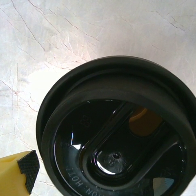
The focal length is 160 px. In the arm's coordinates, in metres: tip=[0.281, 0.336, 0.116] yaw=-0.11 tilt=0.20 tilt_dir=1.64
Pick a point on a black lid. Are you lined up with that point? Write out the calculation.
Black lid: pixel (120, 135)
Going straight down, the gripper lands at: (116, 158)
Offset right in the image: about 0.002 m
Offset up in the image: about 0.021 m
Image right, in the arm's axes = (cos(yaw), sin(yaw)) = (cos(-0.11), sin(-0.11)) = (0.994, -0.110)
Image up, in the arm's axes = (-sin(yaw), cos(yaw)) = (0.110, 0.994)
Move = offset right * image right + offset up * image up = 0.002 * (0.994, -0.110) + 0.021 * (0.110, 0.994) = (0.004, 0.021) m
New position = tip + move = (0.281, 0.336) + (0.004, 0.021) = (0.285, 0.357) m
Length of the move = sqrt(0.004^2 + 0.021^2) = 0.021 m
Lined up (within 0.02 m)? 0.021 >= 0.02, so no
